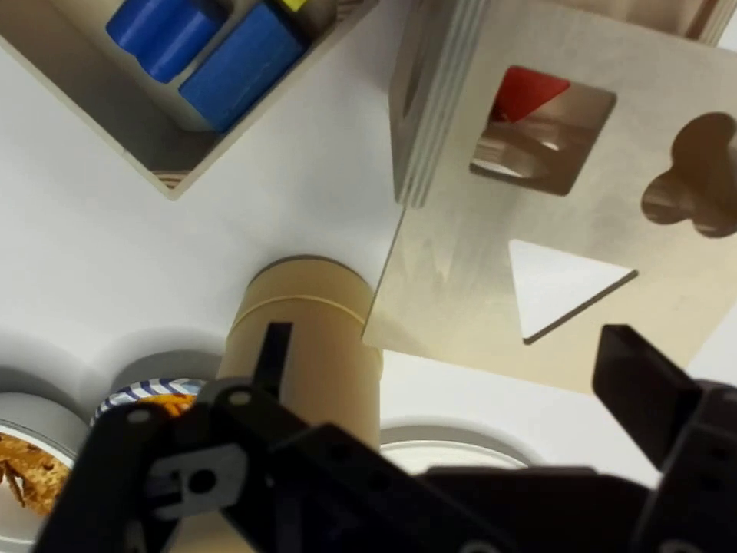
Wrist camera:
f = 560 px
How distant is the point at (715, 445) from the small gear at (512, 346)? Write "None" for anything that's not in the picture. None
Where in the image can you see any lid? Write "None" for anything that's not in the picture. (593, 223)
